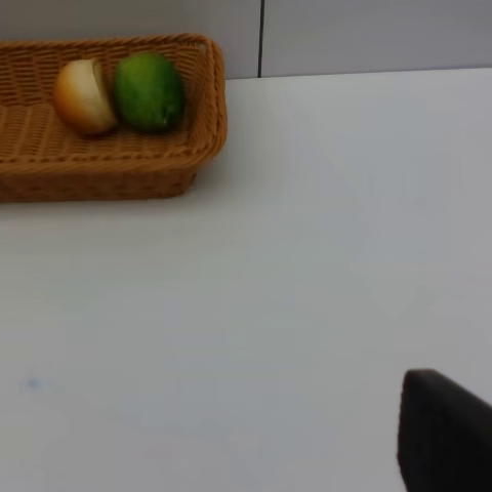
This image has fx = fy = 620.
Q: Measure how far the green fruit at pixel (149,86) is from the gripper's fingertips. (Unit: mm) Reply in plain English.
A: Measured from the fingertips, the green fruit at pixel (149,86) is 436 mm away.
